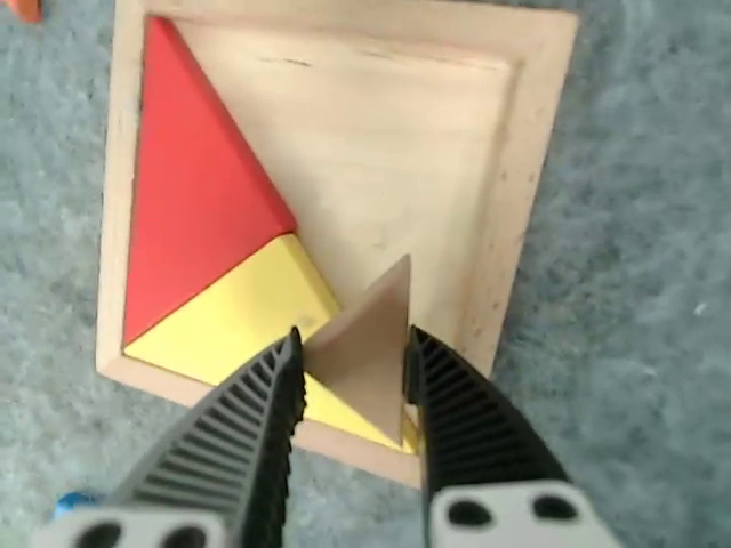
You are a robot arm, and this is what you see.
<question>Which is nearer to the camera, would you say: the surface at (475, 443) or the surface at (53, 187)?</question>
<answer>surface at (475, 443)</answer>
<question>Find the depth of the tan triangle at (368, 377). (Unit: inches)</question>
<answer>4.9</answer>
<question>If I'm looking through this camera, how far away is the surface at (548, 377) (inches)?</question>
<answer>5.8</answer>
<question>What's the 3D distance the surface at (475, 443) to the tan triangle at (368, 377) (inches)?</question>
<answer>1.7</answer>
